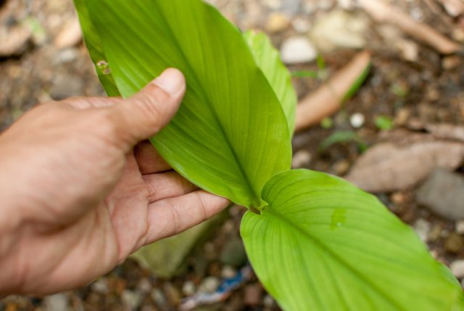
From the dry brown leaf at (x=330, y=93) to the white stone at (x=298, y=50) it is sixty-four millimetres.
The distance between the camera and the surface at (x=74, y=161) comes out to four hundred seven millimetres.
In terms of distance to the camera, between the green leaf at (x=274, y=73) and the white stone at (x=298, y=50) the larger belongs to the white stone.
